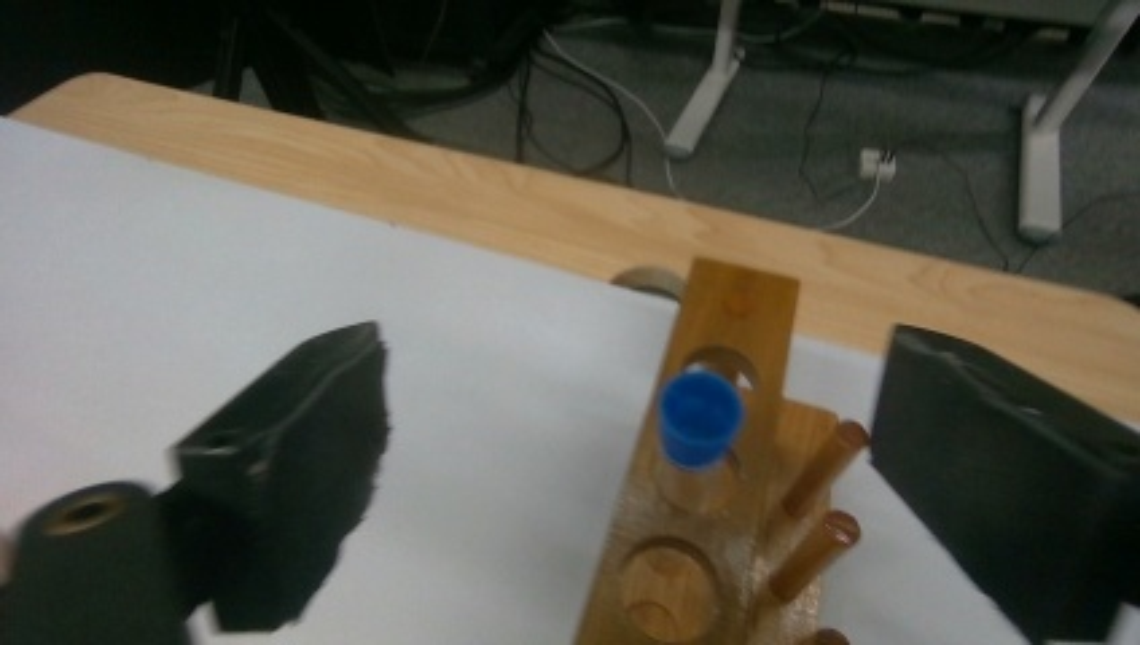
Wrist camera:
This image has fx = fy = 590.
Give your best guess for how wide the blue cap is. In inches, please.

0.6

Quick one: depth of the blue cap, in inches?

4.6

